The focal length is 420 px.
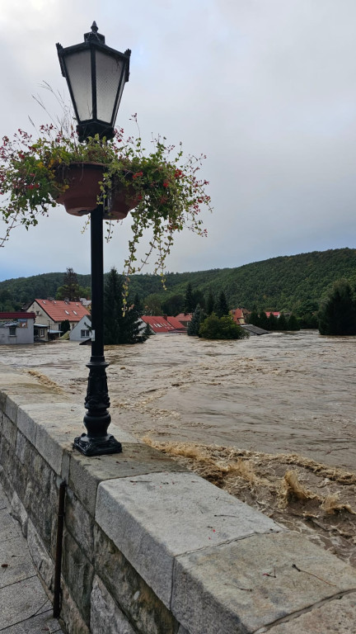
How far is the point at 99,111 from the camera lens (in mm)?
2350

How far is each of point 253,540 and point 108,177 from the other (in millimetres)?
1807

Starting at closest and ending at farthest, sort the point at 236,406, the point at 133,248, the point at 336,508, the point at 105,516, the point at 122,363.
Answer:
the point at 105,516, the point at 336,508, the point at 133,248, the point at 236,406, the point at 122,363

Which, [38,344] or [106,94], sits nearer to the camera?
[106,94]

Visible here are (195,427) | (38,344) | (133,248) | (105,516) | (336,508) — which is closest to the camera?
(105,516)

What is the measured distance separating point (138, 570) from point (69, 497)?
74cm

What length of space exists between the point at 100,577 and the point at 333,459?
5.91ft

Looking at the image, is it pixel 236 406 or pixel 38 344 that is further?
pixel 38 344

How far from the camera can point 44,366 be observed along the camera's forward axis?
7898 mm

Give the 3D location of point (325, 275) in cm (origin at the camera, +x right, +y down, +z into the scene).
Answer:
(2610, -738, 7469)

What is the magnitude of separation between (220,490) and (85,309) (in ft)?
164

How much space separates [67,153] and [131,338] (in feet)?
69.6

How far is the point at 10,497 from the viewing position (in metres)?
2.89

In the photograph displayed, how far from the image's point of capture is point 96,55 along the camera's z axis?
2252 mm

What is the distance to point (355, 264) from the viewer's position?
72.1m

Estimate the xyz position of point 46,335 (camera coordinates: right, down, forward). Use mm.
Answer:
(-12228, 1725, 39156)

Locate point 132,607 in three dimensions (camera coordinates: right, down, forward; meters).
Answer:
(-0.14, 0.87, 1.26)

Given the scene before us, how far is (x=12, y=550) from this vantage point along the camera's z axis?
7.89 feet

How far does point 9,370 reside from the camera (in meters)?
5.29

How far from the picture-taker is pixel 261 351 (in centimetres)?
1041

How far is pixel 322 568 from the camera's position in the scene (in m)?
1.05

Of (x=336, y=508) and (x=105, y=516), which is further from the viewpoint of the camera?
(x=336, y=508)

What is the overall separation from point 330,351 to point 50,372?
20.6ft
